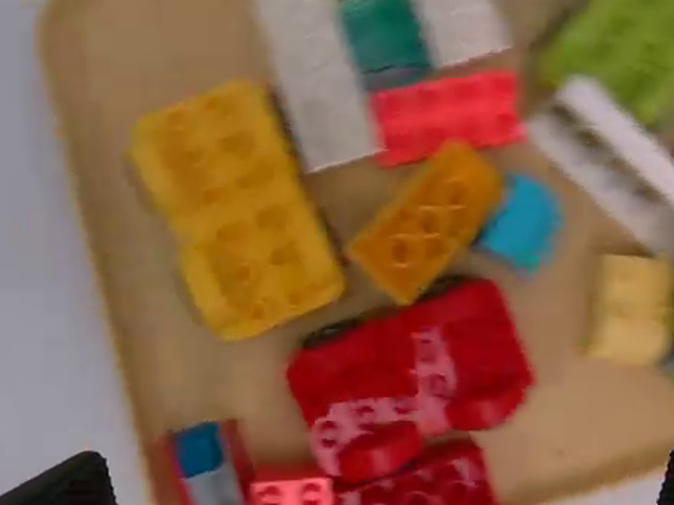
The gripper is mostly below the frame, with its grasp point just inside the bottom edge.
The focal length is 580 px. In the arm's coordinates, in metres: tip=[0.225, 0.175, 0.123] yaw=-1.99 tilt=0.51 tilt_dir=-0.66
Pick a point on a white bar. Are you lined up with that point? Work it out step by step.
White bar: at (320, 83)
Spot straight below the gripper: (345, 374)
Gap right in the picture ≈ -0.010 m
Gap up in the picture ≈ 0.117 m
Picture right, in the arm's axes = (cos(yaw), sin(yaw)) = (cos(-1.99), sin(-1.99)) = (-0.407, -0.913)
Picture up, in the arm's axes = (-sin(yaw), cos(yaw)) = (0.913, -0.407)
Move = gap right * picture right + gap up * picture up = -0.010 * (-0.407, -0.913) + 0.117 * (0.913, -0.407) = (0.111, -0.038) m
Target = tip + move = (0.225, 0.175) + (0.111, -0.038) = (0.336, 0.137) m
Length of the move = sqrt(0.111^2 + (-0.038)^2) = 0.117 m
Lined up (within 0.02 m)? 0.117 >= 0.02, so no
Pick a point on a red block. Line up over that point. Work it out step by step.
Red block: at (473, 108)
Spot straight below the gripper: (345, 374)
Gap right in the picture ≈ 0.055 m
Gap up in the picture ≈ 0.109 m
Picture right, in the arm's axes = (cos(yaw), sin(yaw)) = (cos(-1.99), sin(-1.99)) = (-0.407, -0.913)
Picture up, in the arm's axes = (-sin(yaw), cos(yaw)) = (0.913, -0.407)
Move = gap right * picture right + gap up * picture up = 0.055 * (-0.407, -0.913) + 0.109 * (0.913, -0.407) = (0.077, -0.095) m
Target = tip + move = (0.225, 0.175) + (0.077, -0.095) = (0.302, 0.080) m
Length of the move = sqrt(0.077^2 + (-0.095)^2) = 0.122 m
Lined up before the move (within 0.02 m)? 0.122 >= 0.02, so no
